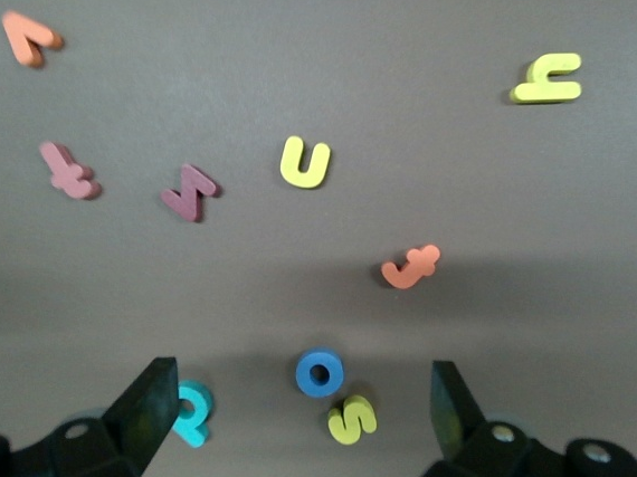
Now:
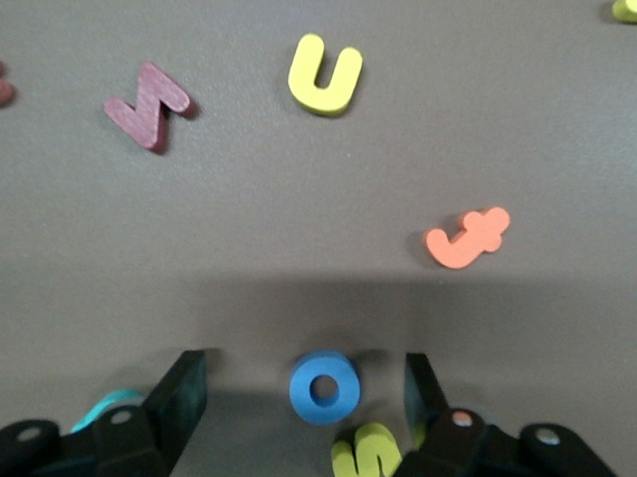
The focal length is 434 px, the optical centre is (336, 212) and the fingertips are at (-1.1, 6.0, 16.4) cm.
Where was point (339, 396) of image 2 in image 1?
[329, 377]
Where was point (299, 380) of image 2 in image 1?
[302, 369]
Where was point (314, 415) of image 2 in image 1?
[314, 391]
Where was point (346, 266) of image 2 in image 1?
[329, 290]
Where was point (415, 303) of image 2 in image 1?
[378, 313]
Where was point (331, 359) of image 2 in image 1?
[322, 353]
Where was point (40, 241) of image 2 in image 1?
[124, 285]
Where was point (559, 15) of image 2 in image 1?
[470, 102]
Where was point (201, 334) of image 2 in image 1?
[235, 341]
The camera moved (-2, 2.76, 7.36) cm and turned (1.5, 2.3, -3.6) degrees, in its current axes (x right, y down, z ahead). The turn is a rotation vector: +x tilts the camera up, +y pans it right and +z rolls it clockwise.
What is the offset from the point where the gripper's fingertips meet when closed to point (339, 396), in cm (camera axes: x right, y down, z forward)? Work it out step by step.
In image 1: (329, 377)
Lens distortion: small
Corrected for the turn = (329, 377) rotated by (-1.5, -2.3, 3.6) degrees = (301, 389)
Disparity in x = 301 - 339 = -38 px
Pixels from centre = 301 - 336 = -35 px
Depth = (focal length * move right - pixels from centre * move ahead) / disparity = (434 * (-2) - (-35) * 7.36) / (-38) = (-868 - (-257.6)) / (-38) = -610.4 / (-38) = 16.1 cm
Right of the camera = (x - centre x) * depth / focal length = (339 - 336) * 16.1 / 434 = 0.1 cm
Down from the camera = (y - centre y) * depth / focal length = (396 - 212) * 16.1 / 434 = 6.8 cm
Offset = (right, down, depth) - fingertips = (0.1, 6.8, 16.1) - (-1.1, 6.0, 16.4) = (1.2, 0.8, -0.3) cm
If I closed now, would that point be between the fingertips? yes
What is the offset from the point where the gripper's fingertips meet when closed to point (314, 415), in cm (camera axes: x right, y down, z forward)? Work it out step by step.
In image 1: (314, 391)
Lens distortion: small
Corrected for the turn = (314, 391) rotated by (-1.5, -2.3, 3.6) degrees = (284, 403)
Disparity in x = 284 - 314 = -30 px
Pixels from centre = 284 - 336 = -52 px
Depth = (focal length * move right - pixels from centre * move ahead) / disparity = (434 * (-2) - (-52) * 7.36) / (-30) = (-868 - (-382.72)) / (-30) = -485.28 / (-30) = 16.2 cm
Right of the camera = (x - centre x) * depth / focal length = (314 - 336) * 16.2 / 434 = -0.8 cm
Down from the camera = (y - centre y) * depth / focal length = (415 - 212) * 16.2 / 434 = 7.6 cm
Offset = (right, down, depth) - fingertips = (-0.8, 7.6, 16.2) - (-1.1, 6.0, 16.4) = (0.3, 1.6, -0.2) cm
If I closed now, would that point be between the fingertips? maybe
